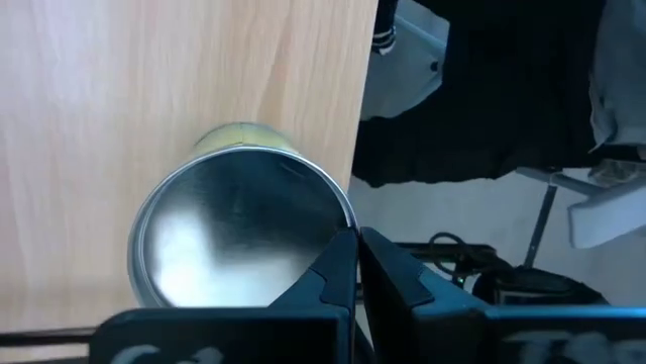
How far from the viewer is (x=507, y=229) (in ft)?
5.007

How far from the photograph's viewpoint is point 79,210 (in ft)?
0.557

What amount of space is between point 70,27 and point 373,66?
1.082m

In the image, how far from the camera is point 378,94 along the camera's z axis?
1.161m

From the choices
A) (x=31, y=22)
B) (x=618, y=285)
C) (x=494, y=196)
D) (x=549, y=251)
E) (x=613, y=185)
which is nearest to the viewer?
(x=31, y=22)

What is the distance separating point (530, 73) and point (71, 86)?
756mm

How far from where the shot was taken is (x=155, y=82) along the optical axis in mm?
159

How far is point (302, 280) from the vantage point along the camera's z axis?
69 millimetres

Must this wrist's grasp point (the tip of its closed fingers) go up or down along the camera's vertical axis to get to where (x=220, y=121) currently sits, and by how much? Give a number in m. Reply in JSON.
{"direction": "up", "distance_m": 0.053}

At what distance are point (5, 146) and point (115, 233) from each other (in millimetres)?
63

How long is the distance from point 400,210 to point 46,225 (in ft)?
4.003

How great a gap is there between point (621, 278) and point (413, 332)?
8.551ft

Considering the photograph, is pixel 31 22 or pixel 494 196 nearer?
pixel 31 22

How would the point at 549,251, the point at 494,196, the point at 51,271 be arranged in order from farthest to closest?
the point at 549,251, the point at 494,196, the point at 51,271

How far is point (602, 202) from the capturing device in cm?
66.8

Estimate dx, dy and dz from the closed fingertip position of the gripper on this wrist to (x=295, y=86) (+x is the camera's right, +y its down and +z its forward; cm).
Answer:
(-2.7, -7.4, 7.4)

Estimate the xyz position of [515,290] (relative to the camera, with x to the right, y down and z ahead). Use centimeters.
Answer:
(20.8, 11.6, 35.7)

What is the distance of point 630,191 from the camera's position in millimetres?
662

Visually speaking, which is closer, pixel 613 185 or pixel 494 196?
pixel 613 185

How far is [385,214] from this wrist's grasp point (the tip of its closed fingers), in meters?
1.208

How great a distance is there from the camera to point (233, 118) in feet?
0.579

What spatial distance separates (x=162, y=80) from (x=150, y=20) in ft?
0.087

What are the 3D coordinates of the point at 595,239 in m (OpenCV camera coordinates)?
(0.569, 0.114, 0.685)

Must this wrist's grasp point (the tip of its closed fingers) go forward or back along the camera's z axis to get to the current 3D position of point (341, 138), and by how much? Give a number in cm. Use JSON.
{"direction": "forward", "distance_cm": 8.9}

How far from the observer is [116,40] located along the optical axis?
0.490ft

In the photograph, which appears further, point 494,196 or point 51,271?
point 494,196

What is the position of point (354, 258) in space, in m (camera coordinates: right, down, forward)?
(0.007, 0.018, 0.081)
